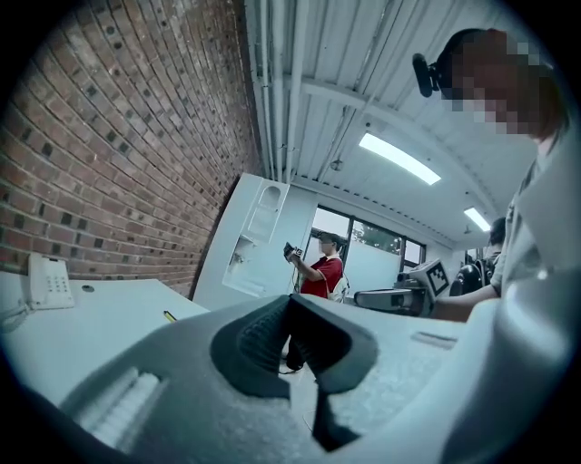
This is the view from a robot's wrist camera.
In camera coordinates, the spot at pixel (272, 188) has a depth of 1.4 metres.
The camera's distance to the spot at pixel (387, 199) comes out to 2.5 metres.
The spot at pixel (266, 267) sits 2.4 metres from the camera.
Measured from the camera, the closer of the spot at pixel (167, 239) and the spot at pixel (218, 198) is the spot at pixel (167, 239).
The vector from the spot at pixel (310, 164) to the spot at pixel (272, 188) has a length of 1.4 metres.
